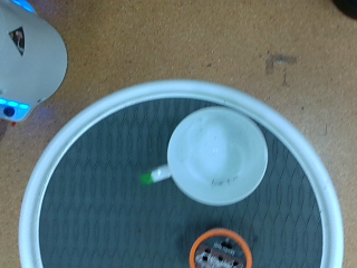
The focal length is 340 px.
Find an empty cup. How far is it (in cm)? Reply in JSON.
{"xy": [218, 156], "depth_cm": 31.7}
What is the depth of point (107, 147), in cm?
33.6
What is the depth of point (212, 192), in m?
0.287
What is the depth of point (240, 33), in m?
0.510
